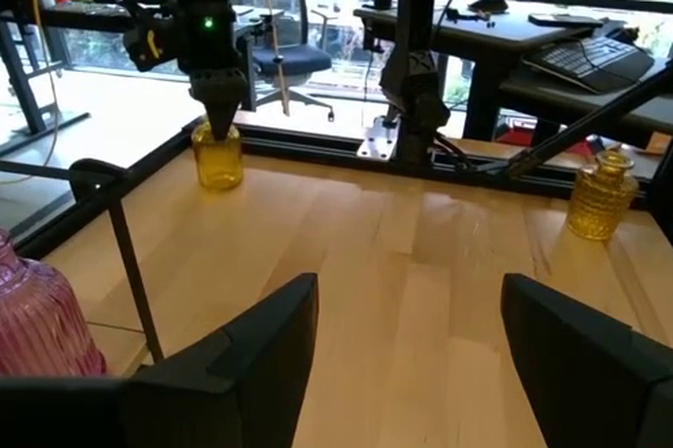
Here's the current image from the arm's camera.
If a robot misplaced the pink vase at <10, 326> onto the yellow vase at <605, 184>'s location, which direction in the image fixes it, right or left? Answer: left
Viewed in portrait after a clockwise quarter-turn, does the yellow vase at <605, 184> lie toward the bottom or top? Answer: bottom
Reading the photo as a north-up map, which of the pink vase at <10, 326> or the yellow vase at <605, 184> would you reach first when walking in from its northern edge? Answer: the yellow vase
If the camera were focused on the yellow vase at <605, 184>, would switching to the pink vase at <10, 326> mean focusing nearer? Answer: yes
